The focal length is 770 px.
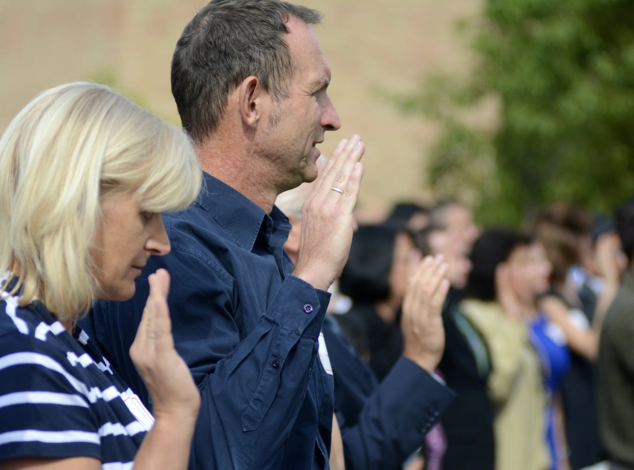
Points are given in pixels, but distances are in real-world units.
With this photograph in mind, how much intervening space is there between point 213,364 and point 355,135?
29.8 inches

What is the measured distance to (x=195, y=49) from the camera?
2.02 meters

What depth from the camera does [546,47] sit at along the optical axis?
41.4 feet

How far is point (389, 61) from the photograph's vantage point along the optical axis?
75.4 feet

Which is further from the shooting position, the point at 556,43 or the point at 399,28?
the point at 399,28

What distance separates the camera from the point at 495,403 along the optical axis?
196 inches

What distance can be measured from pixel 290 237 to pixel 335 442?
2.68 ft

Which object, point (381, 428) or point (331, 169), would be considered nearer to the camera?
point (331, 169)

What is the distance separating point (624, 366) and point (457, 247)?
180cm

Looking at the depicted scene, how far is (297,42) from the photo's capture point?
6.57 feet

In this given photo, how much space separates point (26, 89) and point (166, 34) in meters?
4.95

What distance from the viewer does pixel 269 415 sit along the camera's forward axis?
62.3 inches

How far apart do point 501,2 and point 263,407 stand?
12.1 metres

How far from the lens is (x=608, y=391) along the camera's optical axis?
4.20m

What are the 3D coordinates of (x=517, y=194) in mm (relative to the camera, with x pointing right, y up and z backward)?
(3686, 739, -14164)

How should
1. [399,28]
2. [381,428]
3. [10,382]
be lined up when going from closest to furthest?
[10,382] < [381,428] < [399,28]

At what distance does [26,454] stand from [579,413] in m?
5.51

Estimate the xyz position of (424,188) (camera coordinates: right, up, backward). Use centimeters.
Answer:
(251, 109, -1792)

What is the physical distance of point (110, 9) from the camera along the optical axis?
2442 centimetres

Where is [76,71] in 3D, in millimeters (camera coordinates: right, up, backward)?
(-7291, 4953, -23359)

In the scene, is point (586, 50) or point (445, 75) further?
point (445, 75)

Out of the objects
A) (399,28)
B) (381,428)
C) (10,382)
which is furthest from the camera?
(399,28)

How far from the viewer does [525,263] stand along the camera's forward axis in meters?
5.46
